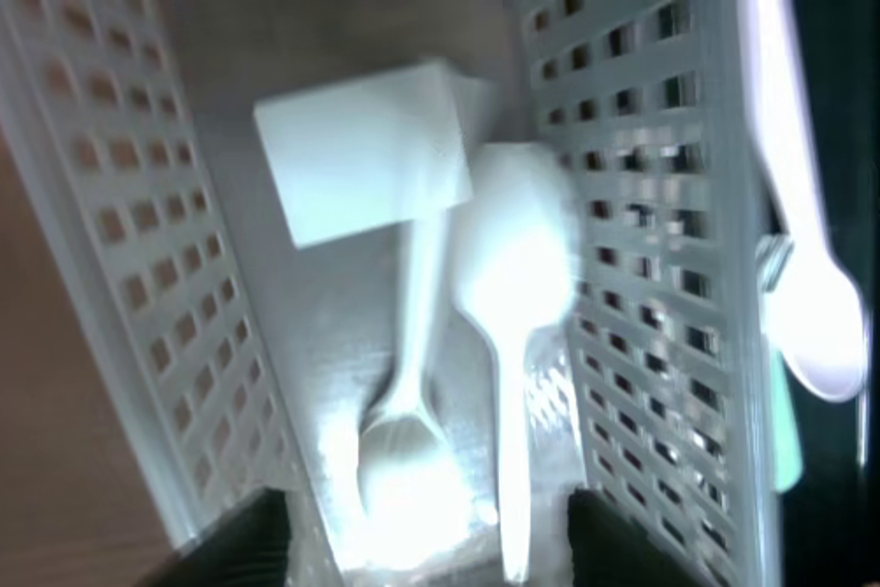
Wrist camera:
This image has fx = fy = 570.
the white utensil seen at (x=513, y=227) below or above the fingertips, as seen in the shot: Above.
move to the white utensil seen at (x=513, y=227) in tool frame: 3.1 centimetres right, then 1.5 centimetres up, then 11.4 centimetres forward.
